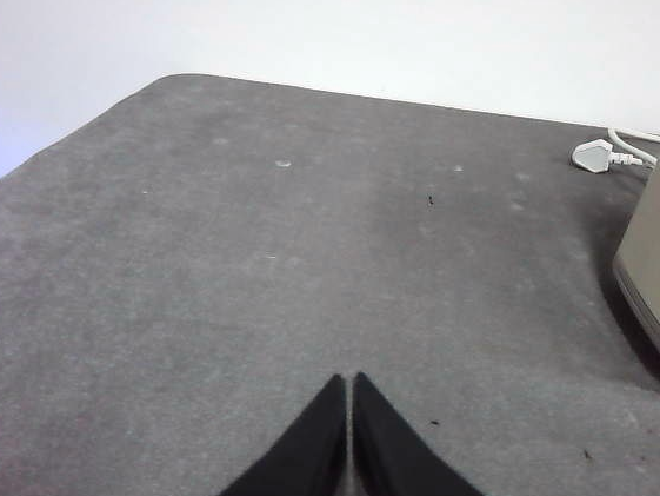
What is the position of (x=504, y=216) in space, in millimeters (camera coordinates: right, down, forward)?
(152, -28, 462)

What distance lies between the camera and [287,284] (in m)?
0.354

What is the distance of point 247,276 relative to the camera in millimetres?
358

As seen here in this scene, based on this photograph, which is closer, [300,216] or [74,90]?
[300,216]

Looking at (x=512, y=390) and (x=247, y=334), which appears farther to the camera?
(x=247, y=334)

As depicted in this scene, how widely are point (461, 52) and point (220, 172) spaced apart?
0.378 metres

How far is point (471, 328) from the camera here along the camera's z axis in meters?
0.330

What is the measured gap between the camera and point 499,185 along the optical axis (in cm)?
51.8

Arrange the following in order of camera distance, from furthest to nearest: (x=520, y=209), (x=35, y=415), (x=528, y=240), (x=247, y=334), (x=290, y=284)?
(x=520, y=209)
(x=528, y=240)
(x=290, y=284)
(x=247, y=334)
(x=35, y=415)

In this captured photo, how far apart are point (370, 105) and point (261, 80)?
0.514 ft

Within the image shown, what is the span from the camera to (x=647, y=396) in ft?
0.952

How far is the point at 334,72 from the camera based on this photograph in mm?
719

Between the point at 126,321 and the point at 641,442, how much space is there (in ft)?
0.933

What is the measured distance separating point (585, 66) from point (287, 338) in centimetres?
57.9

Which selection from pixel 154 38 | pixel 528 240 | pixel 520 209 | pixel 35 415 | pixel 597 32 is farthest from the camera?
pixel 154 38

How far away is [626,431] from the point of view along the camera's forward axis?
10.57 inches

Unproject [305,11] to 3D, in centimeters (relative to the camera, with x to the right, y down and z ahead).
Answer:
(-3.1, -29.8, 68.5)

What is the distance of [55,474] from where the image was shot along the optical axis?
229mm

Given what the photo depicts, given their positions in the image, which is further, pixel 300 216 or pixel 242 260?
pixel 300 216

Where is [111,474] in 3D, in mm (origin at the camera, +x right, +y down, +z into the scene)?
(-93, 96, 231)

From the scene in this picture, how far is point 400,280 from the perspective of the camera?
1.206 feet

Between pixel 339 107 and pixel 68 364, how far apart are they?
483mm

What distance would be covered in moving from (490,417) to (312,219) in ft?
0.714
